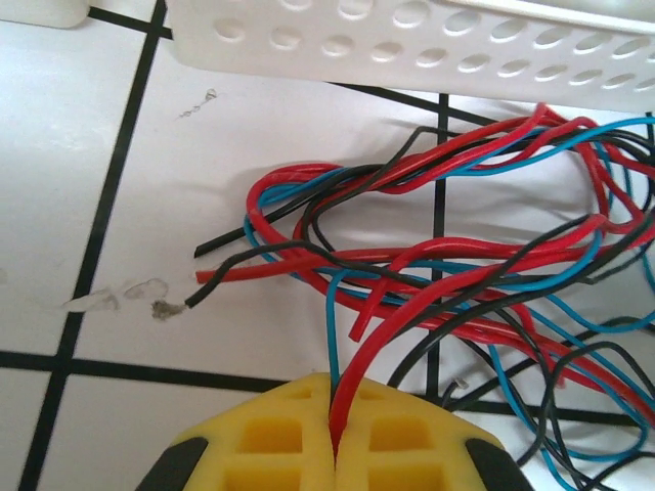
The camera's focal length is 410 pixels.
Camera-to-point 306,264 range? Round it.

0.10 metres

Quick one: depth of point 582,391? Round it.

0.13 metres

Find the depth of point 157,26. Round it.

0.12 metres

